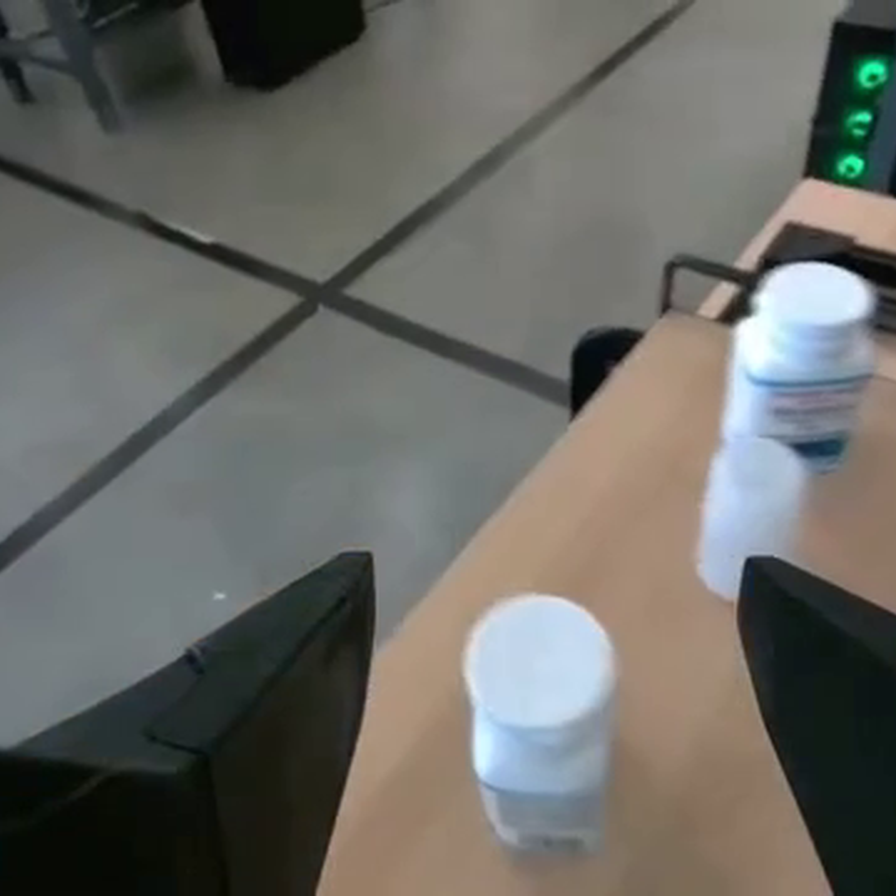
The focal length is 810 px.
Discarding the one that sits lower in the picture, which of the white cap located at (536, 660) or the white jar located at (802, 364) is kept? the white jar
Which piece, left or right, would the white cap located at (536, 660) land in if the picture were sliced top to bottom at a point between the white jar and the white cap located at (536, 660)? left
If the white jar is pushed straight away from the white cap located at (536, 660), which way does the white jar slide in the image, left or right? right
